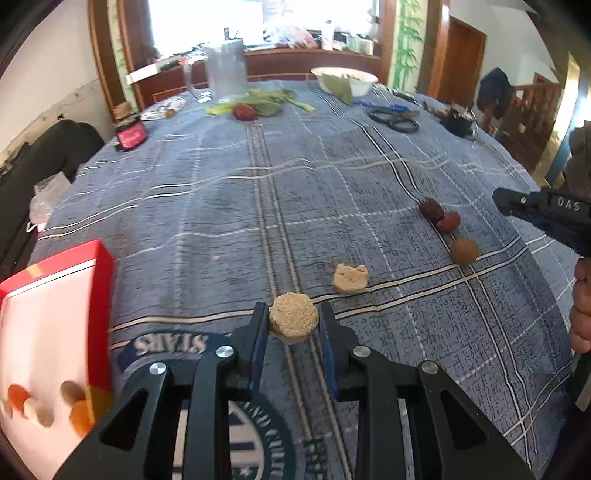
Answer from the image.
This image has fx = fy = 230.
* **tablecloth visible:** yes
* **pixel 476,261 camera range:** 16 centimetres
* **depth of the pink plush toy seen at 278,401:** pink plush toy not visible
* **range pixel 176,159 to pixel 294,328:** 27 centimetres
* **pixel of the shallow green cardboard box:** not visible
